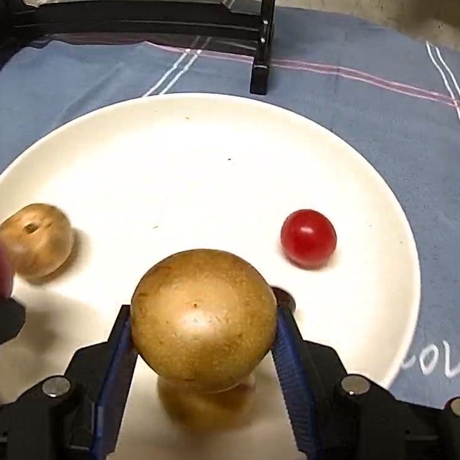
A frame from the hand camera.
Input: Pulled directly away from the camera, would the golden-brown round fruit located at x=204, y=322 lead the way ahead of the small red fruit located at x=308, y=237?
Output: no
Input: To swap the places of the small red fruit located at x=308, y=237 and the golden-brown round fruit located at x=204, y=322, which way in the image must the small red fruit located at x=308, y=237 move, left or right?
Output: left
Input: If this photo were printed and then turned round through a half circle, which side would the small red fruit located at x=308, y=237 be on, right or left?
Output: left
